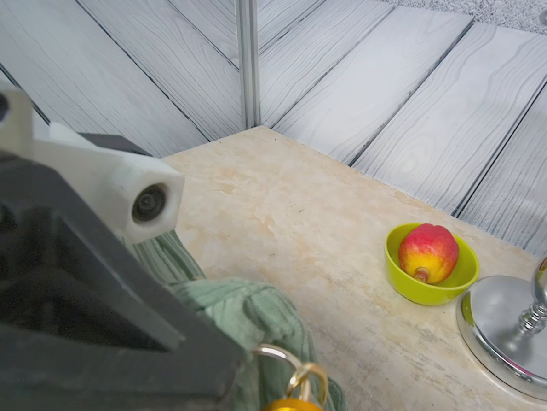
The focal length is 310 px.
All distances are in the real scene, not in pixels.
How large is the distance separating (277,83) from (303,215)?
311 mm

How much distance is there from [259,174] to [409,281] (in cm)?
32.0

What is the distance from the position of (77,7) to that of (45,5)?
3.5 cm

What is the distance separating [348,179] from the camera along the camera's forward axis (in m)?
0.544

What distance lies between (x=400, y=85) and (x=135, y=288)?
1.679 ft

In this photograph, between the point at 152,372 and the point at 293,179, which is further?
the point at 293,179

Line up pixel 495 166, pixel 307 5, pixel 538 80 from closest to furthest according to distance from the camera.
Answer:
1. pixel 538 80
2. pixel 495 166
3. pixel 307 5

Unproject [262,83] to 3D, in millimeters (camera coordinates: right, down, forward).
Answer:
(-16, -230, 685)

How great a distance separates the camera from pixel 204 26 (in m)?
0.611

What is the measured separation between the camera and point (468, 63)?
418mm

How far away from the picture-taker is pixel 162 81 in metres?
0.593

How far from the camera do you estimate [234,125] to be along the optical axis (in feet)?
2.337

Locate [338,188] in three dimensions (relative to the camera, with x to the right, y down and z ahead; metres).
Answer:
(0.113, -0.026, 0.522)

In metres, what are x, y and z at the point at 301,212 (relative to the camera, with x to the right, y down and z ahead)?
(0.045, 0.012, 0.469)

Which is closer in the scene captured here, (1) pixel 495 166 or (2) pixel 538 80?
(2) pixel 538 80

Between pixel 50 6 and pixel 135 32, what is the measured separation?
10.2 centimetres

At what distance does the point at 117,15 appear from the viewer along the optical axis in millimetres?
521

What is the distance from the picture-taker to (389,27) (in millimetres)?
478

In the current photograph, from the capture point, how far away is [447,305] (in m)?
0.330

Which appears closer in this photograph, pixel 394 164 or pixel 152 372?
pixel 152 372

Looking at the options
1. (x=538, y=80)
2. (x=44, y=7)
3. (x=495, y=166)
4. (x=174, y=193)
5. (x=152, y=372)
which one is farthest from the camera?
(x=44, y=7)

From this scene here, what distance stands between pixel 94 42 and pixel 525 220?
672mm

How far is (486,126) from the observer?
0.419 metres
